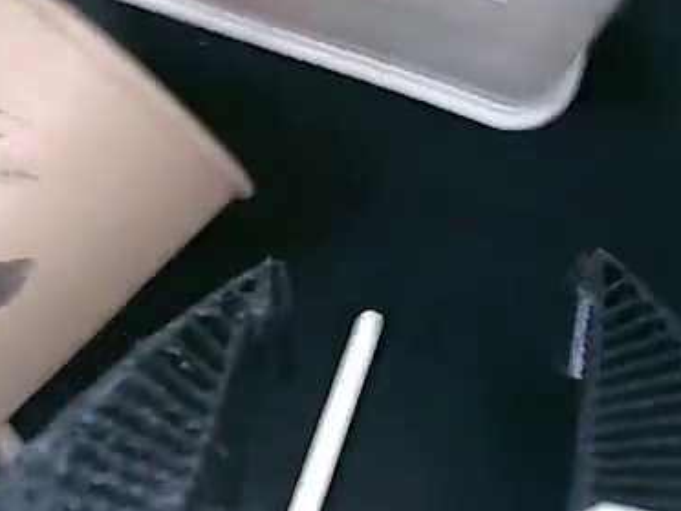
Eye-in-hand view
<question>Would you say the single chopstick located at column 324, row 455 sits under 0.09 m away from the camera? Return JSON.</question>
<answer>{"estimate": false}</answer>
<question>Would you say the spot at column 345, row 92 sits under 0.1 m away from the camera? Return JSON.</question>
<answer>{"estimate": false}</answer>
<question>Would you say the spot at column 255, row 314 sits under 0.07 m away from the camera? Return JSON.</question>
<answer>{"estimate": false}</answer>
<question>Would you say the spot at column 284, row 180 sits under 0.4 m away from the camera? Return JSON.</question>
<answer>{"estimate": true}</answer>
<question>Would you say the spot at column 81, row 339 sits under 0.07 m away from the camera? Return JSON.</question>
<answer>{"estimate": false}</answer>
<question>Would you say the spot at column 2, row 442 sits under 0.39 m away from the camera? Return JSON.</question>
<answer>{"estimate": true}</answer>
